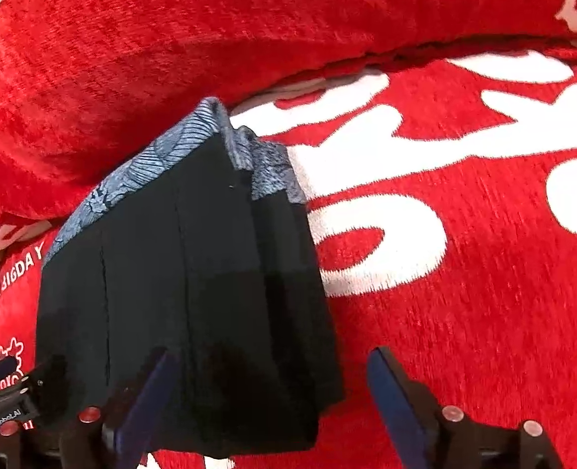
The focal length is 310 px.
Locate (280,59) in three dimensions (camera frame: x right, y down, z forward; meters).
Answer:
(-0.004, -0.127, 0.198)

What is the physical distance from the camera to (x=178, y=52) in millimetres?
172

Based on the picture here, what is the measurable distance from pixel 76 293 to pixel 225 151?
0.16 m

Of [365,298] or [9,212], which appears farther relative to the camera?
[9,212]

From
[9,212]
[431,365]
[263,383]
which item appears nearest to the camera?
[263,383]

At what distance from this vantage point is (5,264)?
0.41 m

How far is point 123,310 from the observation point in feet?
0.54

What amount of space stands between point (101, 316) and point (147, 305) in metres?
0.05

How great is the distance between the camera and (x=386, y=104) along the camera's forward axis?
0.21 meters

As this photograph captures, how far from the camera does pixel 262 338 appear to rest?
128mm

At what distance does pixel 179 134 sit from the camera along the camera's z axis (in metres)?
0.17

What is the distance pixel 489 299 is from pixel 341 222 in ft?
0.34

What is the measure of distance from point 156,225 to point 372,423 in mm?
170

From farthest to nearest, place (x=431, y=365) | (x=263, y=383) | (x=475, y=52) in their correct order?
(x=475, y=52)
(x=431, y=365)
(x=263, y=383)

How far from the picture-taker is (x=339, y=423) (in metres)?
0.15

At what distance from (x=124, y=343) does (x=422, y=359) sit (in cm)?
17.2

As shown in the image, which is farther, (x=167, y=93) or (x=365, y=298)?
(x=167, y=93)

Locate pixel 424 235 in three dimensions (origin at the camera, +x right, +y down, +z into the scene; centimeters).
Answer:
(8.1, -0.1, 17.1)

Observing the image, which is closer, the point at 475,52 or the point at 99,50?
the point at 99,50

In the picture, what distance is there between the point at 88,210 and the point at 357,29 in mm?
240

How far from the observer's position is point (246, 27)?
0.536 ft

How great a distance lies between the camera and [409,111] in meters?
0.20

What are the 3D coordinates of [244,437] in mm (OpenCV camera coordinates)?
(-18, 88, 113)
